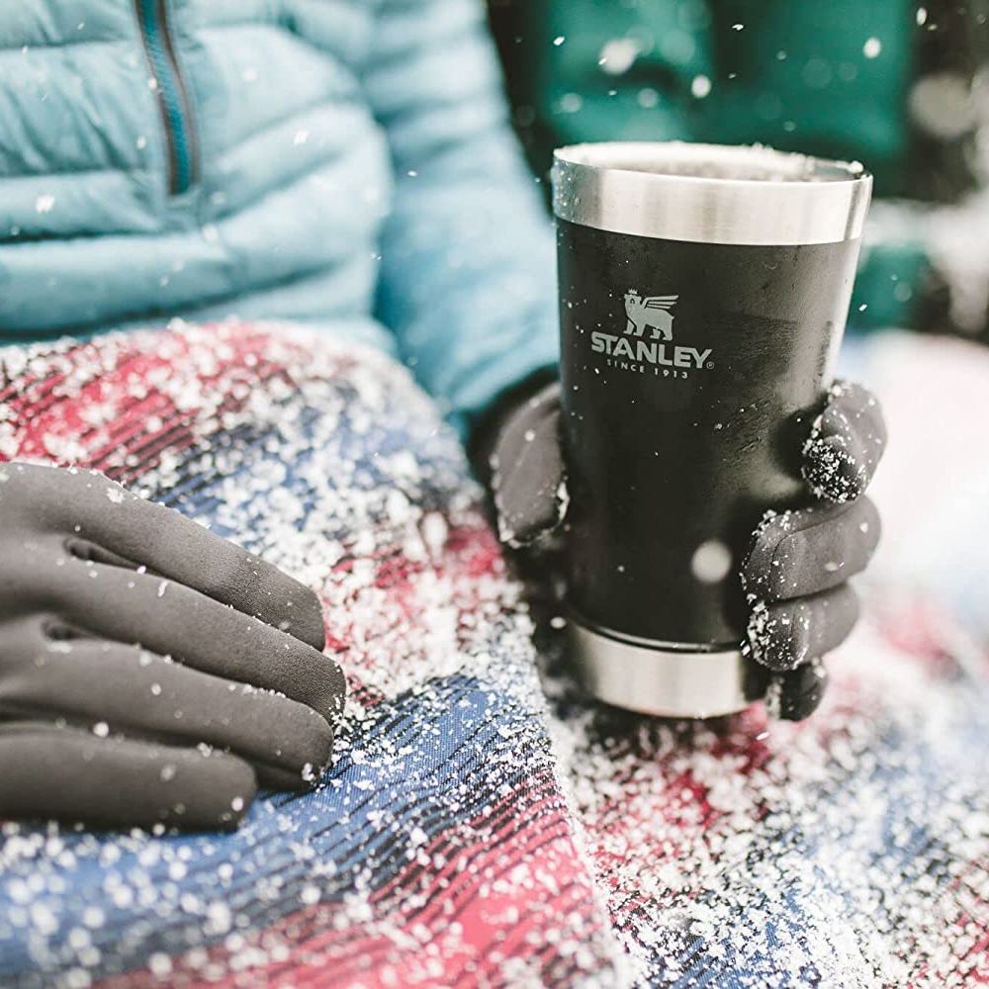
Prompt: How wide does the black stanley tumbler measure?
Response: I'd put it at 7.3 cm.

Prompt: Guess the length of the stainless steel rim of cup near x=710, y=192.
Response: I'd say 8.3 cm.

Prompt: How long does the black stanley tumbler measure from end to end?
Response: That's around 15.8 cm.

Prompt: Please tell me whether the stainless steel base of cup near x=658, y=675 or the stainless steel rim of cup near x=710, y=192 is farther from the camera.
Response: The farther one is the stainless steel base of cup.

